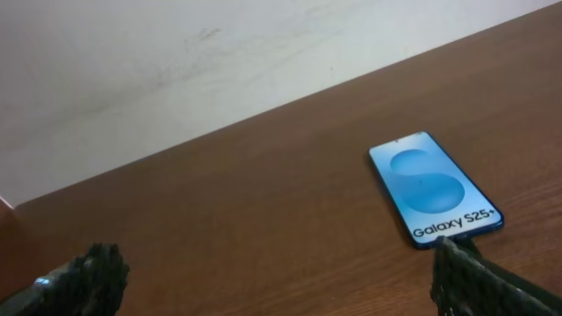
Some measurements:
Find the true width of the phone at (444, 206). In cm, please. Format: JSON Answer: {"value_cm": 7}
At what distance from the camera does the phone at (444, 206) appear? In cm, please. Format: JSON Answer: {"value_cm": 30}
